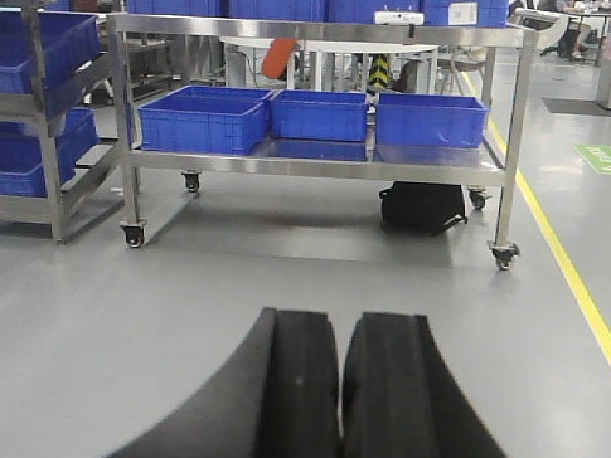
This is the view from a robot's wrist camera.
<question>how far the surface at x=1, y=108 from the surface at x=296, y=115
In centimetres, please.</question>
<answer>115.0 centimetres</answer>
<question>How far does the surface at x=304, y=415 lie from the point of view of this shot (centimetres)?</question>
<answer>8.5 centimetres</answer>
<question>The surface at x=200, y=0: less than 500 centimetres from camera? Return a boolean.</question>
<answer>True</answer>
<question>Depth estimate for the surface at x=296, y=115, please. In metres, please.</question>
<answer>2.683 metres</answer>
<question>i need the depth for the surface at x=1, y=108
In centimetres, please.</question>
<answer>241.0 centimetres</answer>
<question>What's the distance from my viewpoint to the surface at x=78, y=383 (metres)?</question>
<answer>1.695 metres</answer>
